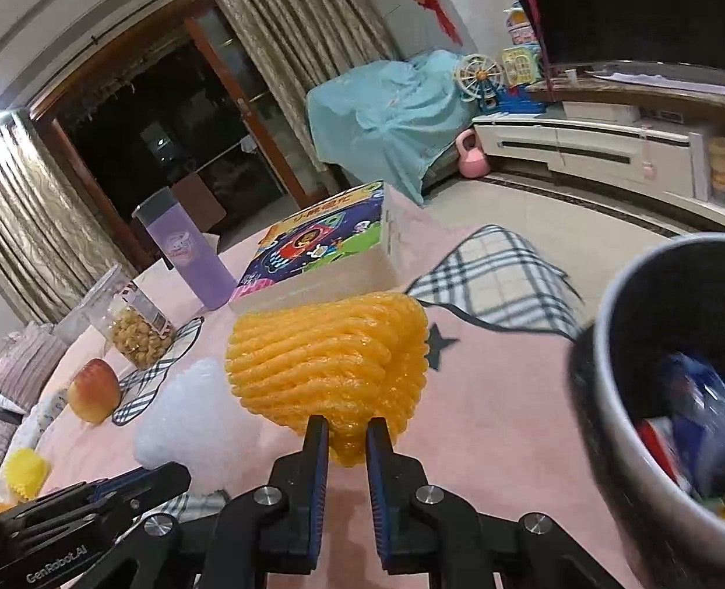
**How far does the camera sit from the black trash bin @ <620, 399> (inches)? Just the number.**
5

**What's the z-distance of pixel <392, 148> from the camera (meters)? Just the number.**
1.67

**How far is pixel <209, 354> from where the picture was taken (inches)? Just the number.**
15

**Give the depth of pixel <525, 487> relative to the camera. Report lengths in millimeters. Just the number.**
134

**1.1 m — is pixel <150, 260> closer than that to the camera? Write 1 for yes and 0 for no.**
0

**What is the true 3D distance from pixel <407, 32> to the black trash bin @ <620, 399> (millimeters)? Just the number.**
2729

